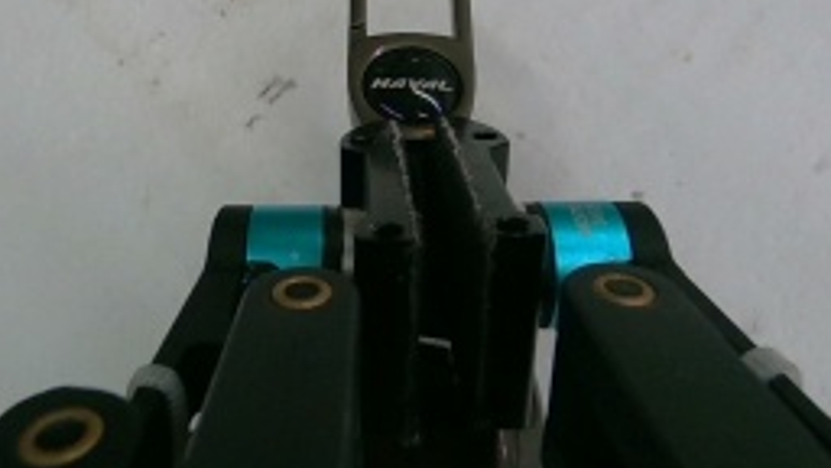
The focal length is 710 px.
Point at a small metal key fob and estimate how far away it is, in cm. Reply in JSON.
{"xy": [413, 79], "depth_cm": 13.4}
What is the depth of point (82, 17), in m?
0.18
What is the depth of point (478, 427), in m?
0.09
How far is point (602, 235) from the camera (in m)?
0.08
